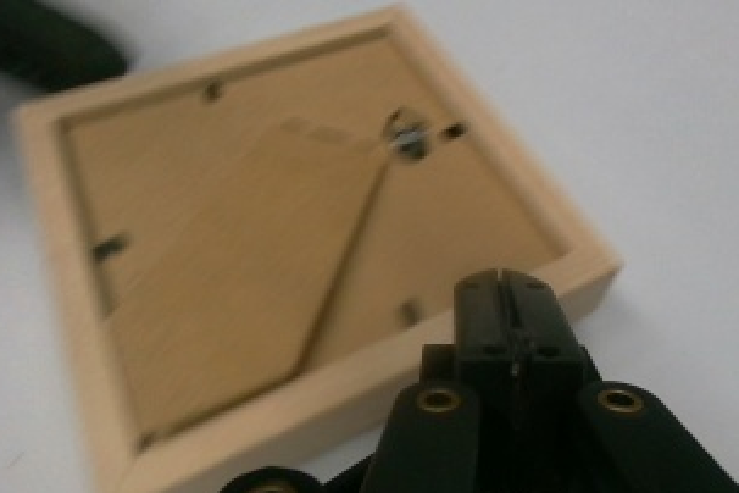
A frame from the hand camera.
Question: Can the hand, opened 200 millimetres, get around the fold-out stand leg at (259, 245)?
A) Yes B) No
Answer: A)

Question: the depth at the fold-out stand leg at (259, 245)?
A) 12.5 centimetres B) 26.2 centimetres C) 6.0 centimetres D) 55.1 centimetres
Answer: A)

